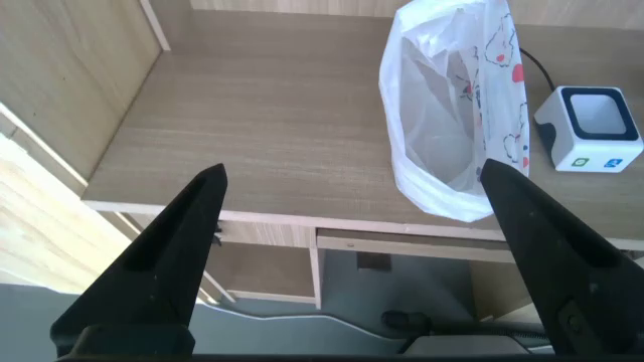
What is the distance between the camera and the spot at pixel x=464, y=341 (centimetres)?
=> 100.0
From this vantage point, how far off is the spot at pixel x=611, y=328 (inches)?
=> 2.8
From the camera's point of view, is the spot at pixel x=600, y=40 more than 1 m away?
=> No.
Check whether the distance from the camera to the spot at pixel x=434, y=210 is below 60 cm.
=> Yes.
